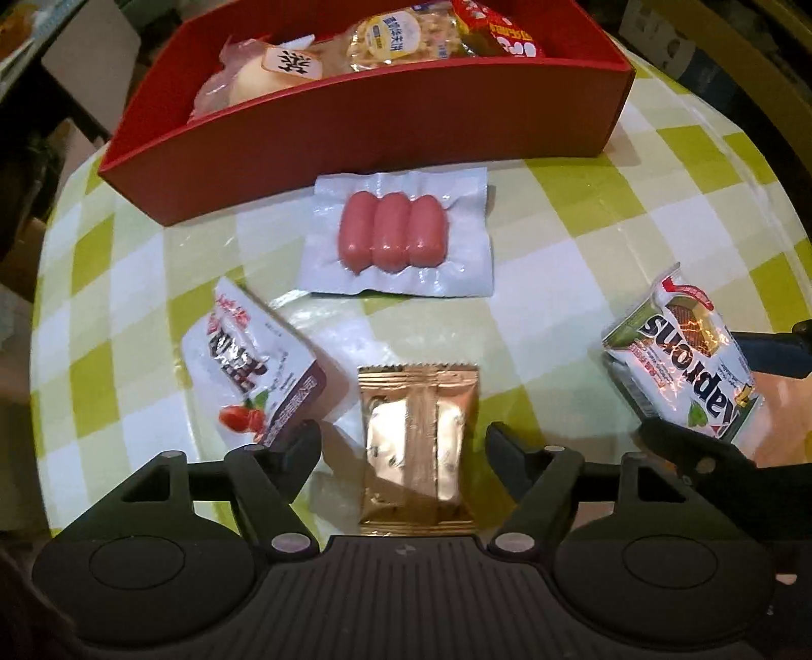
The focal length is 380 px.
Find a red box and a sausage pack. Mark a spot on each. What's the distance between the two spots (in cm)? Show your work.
Red box: at (556, 104), depth ≈ 14.3 cm
Sausage pack: at (410, 232), depth ≈ 16.8 cm
Gap across the image ≈ 9.3 cm
Depth gap = 16.8 − 14.3 = 2.5 cm
Distance = √(gap across the image² + depth gap²) = √(9.3² + 2.5²) = 9.6 cm
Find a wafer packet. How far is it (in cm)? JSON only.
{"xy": [418, 408], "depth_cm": 14.8}
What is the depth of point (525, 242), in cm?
17.3
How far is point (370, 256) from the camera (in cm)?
17.0
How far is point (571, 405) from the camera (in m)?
0.153
